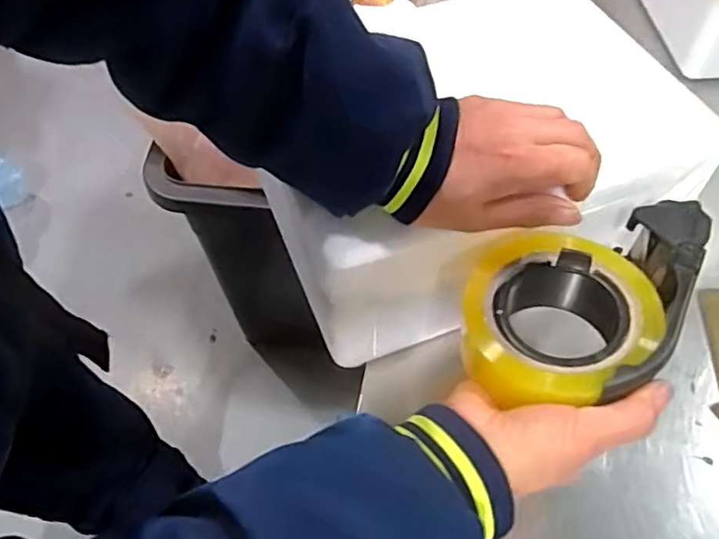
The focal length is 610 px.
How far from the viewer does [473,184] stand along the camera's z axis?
329 millimetres

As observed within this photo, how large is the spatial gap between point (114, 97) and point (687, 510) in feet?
4.998

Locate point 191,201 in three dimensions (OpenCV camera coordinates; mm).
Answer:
(-237, -96, 862)

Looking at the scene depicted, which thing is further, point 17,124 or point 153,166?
point 17,124

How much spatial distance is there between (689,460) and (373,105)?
327mm

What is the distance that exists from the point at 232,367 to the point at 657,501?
3.318 ft

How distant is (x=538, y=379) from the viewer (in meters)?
0.320

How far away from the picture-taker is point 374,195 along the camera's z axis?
0.331 meters

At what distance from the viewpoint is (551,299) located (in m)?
0.395

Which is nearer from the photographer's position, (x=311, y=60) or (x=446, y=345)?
(x=311, y=60)

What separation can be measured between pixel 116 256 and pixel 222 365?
0.414 meters

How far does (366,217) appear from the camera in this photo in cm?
36.4

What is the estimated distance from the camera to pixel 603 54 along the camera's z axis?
1.596 feet

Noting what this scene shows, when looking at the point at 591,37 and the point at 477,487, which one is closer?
the point at 477,487

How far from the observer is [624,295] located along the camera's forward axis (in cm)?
34.9

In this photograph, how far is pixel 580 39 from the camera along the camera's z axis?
0.496 m

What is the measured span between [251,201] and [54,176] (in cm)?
89.1

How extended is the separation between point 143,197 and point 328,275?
1.279 m

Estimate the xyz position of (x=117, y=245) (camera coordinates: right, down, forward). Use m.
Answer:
(-0.590, -0.059, 1.481)

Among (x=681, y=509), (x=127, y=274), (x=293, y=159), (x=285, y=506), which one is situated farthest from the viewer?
(x=127, y=274)

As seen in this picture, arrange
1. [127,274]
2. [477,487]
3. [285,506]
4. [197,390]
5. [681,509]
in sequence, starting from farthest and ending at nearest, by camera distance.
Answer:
[127,274] → [197,390] → [681,509] → [477,487] → [285,506]

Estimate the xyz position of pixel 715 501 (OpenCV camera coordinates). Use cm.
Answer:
(23.3, 15.2, 40.5)

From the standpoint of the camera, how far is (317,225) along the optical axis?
14.31 inches
